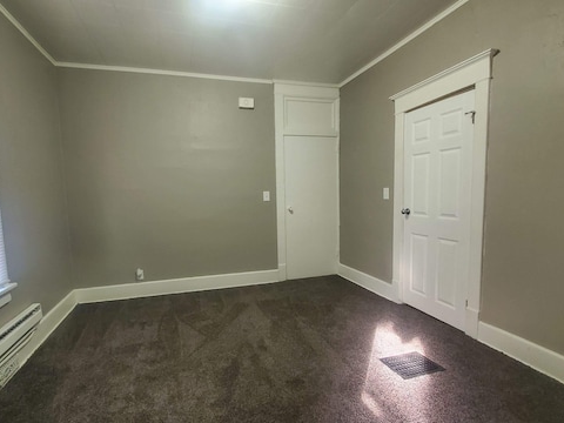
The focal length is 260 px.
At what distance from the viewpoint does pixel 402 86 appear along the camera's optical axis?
2761 mm

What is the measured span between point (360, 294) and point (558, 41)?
2559mm

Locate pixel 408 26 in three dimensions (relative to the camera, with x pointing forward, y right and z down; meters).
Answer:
(2.46, 1.09, -1.64)

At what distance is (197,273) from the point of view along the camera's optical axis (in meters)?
3.26

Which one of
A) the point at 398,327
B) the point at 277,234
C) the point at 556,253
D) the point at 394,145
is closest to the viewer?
the point at 556,253

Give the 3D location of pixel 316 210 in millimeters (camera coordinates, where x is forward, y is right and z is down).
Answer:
(3772, 455, -9)

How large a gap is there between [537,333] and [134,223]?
11.9ft

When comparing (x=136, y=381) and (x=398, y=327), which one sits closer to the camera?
(x=136, y=381)

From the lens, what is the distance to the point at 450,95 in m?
2.36

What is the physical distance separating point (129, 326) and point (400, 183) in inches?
118

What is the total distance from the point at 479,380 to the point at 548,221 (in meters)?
1.07

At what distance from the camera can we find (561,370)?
1.79m

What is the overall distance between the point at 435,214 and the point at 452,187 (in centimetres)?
29

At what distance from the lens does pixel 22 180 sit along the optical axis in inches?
75.7

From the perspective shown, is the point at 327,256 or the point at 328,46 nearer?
the point at 328,46

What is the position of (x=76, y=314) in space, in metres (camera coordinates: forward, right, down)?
(2.53, -2.14, 1.07)

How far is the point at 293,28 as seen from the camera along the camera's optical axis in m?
2.36

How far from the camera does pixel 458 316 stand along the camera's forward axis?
7.81 feet

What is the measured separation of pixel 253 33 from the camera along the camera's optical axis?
2.38 m

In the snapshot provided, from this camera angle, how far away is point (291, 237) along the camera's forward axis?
367cm

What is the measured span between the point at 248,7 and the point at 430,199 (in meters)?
2.25

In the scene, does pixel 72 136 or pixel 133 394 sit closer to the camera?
pixel 133 394

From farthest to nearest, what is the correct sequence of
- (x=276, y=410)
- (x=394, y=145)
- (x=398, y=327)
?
(x=394, y=145)
(x=398, y=327)
(x=276, y=410)
